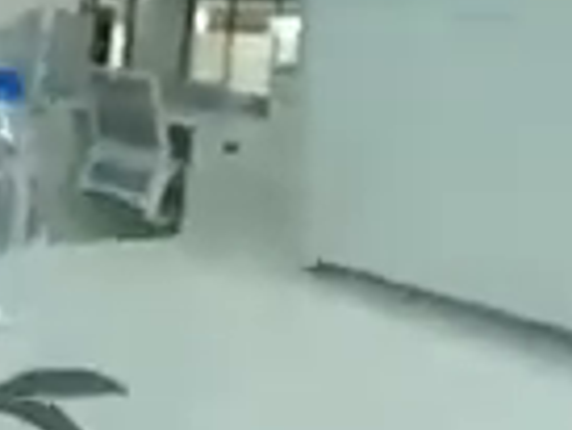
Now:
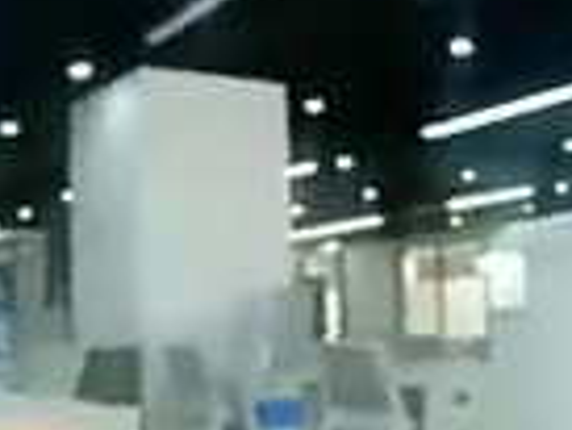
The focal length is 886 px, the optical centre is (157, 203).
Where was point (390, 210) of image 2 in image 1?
out of view
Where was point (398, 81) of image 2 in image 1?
out of view
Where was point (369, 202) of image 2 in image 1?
out of view
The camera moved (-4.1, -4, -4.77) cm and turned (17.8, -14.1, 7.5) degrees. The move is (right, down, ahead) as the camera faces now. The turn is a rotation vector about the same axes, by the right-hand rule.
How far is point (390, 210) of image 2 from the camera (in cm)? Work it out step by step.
Same point in image 1: out of view, so can't triangulate
Depth by eye ≈ 579.1 cm
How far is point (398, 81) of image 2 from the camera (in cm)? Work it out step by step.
Same point in image 1: out of view, so can't triangulate
Depth by eye ≈ 542.3 cm
